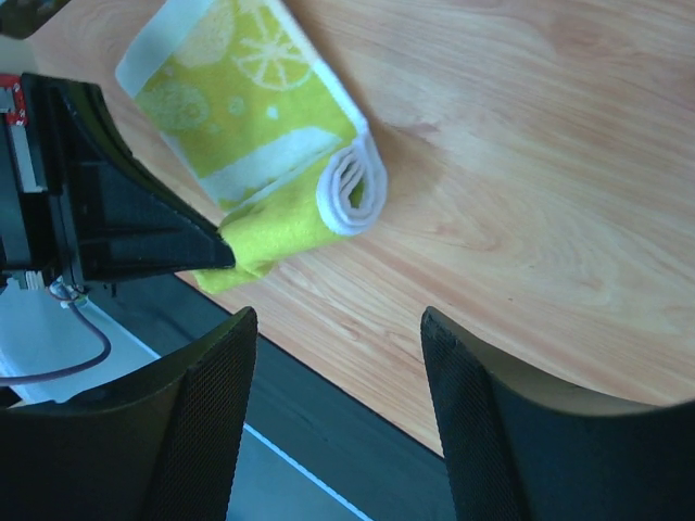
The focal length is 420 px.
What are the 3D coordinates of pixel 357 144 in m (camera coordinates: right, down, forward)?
(0.007, -0.056, 0.207)

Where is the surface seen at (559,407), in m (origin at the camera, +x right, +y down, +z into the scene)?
(0.032, 0.022, 0.062)

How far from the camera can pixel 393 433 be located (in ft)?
1.018

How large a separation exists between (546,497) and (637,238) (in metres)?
0.156

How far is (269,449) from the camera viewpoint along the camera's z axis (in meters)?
0.409

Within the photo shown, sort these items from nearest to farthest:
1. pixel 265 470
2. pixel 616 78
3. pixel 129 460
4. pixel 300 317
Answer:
1. pixel 129 460
2. pixel 616 78
3. pixel 300 317
4. pixel 265 470

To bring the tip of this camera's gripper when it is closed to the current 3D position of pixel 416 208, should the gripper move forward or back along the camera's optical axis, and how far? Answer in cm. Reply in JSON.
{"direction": "forward", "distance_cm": 7.9}

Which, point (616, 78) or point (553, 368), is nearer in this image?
point (616, 78)

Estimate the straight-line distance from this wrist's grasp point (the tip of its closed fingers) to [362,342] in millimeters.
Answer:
147

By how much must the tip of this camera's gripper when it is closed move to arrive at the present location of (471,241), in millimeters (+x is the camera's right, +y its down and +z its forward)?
(68, -29, 70)

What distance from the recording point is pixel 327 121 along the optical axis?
21.9 cm

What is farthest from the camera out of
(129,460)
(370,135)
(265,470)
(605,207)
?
(265,470)

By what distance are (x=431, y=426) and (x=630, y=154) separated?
207 mm

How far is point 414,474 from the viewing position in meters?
0.316

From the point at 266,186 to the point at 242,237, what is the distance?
4.0 centimetres

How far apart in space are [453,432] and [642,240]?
133mm

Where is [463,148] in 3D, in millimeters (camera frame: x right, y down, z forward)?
(58, -53, 202)

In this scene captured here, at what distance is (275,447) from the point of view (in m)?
0.402

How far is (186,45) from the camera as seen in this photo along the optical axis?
0.244 metres

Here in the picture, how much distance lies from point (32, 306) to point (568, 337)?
685 mm

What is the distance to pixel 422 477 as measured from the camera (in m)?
0.312

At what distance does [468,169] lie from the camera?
20.5cm

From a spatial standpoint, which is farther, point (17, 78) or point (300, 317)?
point (300, 317)

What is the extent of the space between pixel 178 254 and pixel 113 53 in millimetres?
174

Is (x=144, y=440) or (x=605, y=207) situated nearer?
(x=144, y=440)

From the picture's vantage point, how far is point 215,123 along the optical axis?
0.258 meters

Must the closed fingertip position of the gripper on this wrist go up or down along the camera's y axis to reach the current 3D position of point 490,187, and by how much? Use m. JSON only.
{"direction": "up", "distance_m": 0.055}
